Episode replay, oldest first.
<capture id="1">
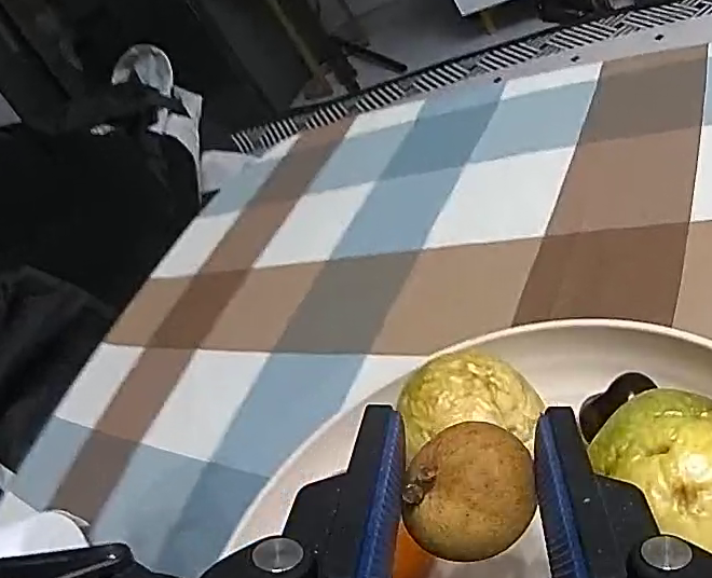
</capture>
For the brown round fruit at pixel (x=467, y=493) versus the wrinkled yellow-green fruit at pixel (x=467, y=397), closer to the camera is the brown round fruit.
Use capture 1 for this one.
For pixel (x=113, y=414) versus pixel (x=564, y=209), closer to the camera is pixel (x=564, y=209).
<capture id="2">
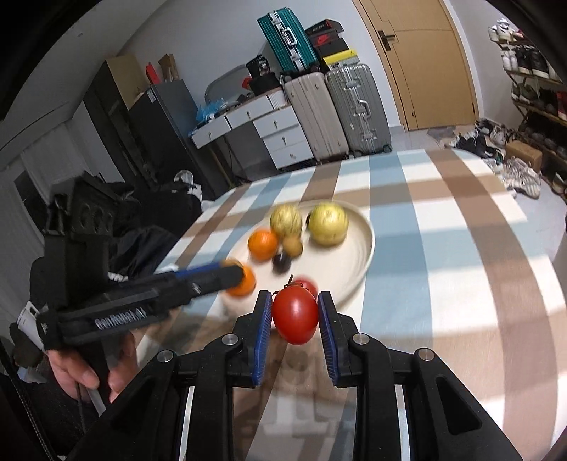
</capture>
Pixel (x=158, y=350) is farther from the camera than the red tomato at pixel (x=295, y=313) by 5 inches.
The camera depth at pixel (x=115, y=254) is 23 inches.
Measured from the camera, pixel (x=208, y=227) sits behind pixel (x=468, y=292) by 14 inches.
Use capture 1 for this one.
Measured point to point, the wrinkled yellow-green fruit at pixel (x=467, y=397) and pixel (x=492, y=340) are 2 inches apart.
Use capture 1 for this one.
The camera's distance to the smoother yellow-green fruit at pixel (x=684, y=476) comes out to 5 inches.
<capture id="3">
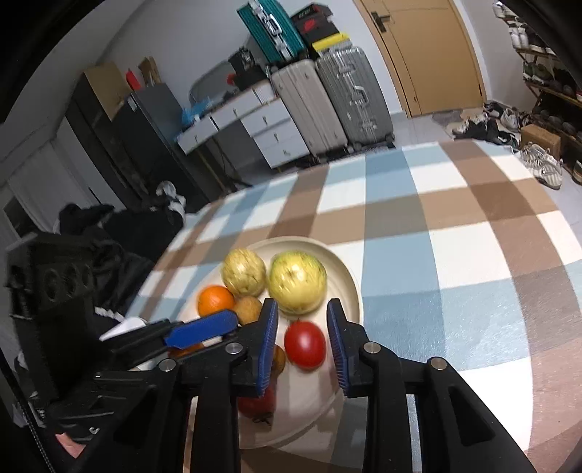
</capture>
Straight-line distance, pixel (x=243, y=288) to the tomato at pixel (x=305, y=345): 4 inches.
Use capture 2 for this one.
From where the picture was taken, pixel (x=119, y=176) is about 90 inches away.
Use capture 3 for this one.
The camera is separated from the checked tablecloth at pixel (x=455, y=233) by 7 inches.
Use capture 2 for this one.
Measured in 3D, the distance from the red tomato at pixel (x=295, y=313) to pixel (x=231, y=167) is 106 inches.
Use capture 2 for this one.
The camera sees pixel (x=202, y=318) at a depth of 11 inches.
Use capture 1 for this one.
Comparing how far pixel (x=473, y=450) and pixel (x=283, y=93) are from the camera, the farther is pixel (x=283, y=93).
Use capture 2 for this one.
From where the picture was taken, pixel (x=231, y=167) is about 98 inches away.
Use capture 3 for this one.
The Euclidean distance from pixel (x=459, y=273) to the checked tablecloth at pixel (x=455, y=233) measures 2 inches.
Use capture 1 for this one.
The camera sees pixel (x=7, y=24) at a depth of 98 inches.
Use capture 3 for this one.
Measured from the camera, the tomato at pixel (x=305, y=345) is 5 inches away.
